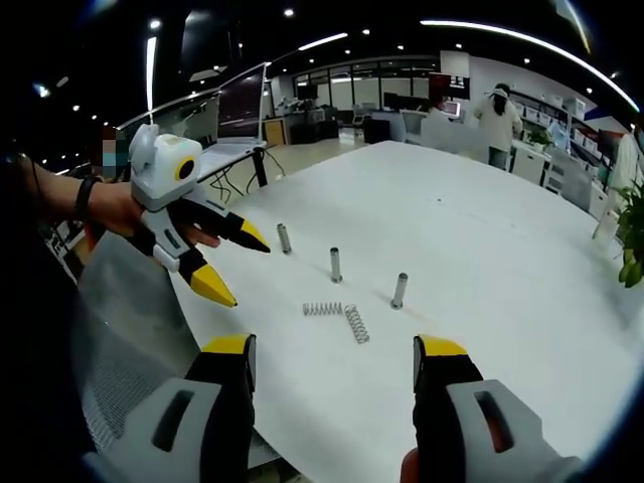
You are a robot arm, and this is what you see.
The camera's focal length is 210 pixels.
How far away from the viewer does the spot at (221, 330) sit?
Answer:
around 0.260 m
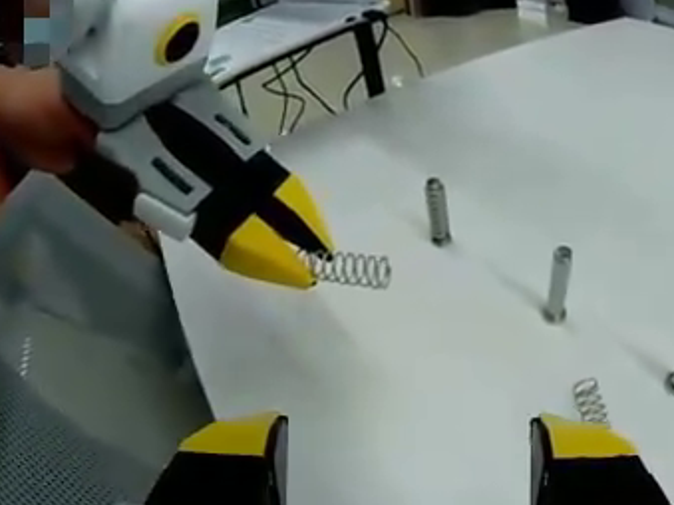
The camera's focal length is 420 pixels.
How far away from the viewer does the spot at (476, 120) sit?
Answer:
around 0.489 m
